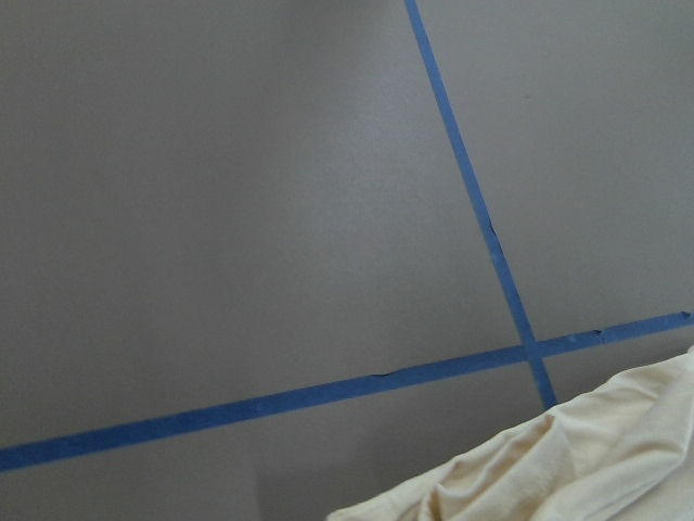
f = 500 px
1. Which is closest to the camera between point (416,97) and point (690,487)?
point (690,487)
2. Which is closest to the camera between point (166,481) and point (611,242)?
point (166,481)
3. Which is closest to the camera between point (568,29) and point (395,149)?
point (395,149)
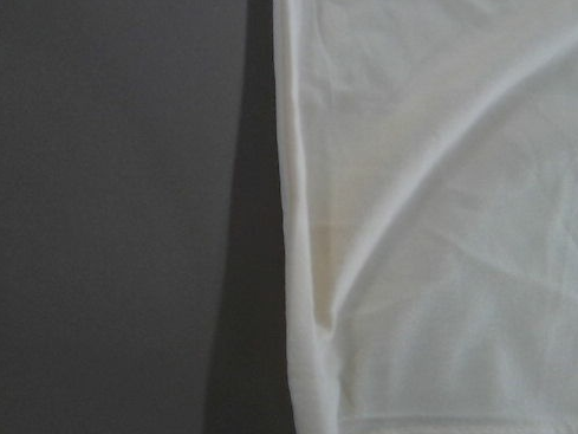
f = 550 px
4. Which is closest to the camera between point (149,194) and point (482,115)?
point (149,194)
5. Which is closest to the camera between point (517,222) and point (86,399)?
point (86,399)
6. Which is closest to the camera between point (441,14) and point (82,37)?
point (82,37)
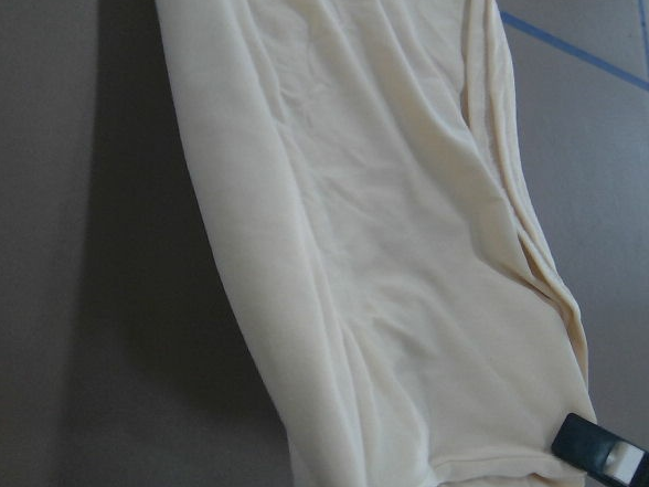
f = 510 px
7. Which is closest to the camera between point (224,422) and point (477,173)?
point (224,422)
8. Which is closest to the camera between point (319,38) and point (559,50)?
point (319,38)
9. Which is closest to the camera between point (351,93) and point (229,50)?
point (229,50)
